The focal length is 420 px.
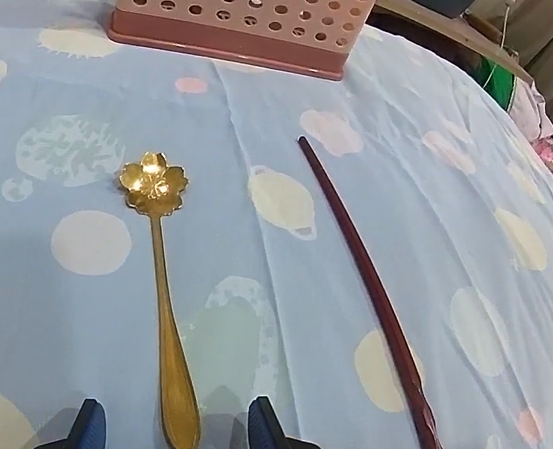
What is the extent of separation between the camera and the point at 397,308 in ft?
0.589

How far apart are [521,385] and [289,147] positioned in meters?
0.177

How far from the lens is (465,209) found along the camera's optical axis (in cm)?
25.8

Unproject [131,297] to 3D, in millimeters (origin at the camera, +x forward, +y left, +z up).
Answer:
(137, 50, -25)

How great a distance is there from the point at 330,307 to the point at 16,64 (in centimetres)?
21.9

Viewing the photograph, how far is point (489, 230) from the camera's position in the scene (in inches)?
10.07

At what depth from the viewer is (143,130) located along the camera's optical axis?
0.197m

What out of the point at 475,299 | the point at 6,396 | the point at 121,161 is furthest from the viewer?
the point at 475,299

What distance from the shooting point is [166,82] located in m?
0.233

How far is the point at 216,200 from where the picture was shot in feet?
0.595

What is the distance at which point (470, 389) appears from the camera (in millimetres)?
167

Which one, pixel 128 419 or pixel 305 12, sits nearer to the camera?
pixel 128 419

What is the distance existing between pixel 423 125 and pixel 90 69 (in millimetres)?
249

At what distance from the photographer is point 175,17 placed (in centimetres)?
26.1

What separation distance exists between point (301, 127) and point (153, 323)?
155 millimetres

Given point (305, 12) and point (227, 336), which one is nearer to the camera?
point (227, 336)

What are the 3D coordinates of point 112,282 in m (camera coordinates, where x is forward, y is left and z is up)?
(0.138, 0.057, -0.020)

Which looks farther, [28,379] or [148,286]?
[148,286]

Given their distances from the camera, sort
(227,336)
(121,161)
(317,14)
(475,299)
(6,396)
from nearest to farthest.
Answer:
(6,396)
(227,336)
(121,161)
(475,299)
(317,14)

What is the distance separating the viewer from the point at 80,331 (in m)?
0.122

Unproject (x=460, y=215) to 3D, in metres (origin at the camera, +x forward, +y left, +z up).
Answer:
(0.251, -0.118, 0.010)

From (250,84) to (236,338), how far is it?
0.176 meters

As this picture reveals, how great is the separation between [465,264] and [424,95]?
0.724 feet
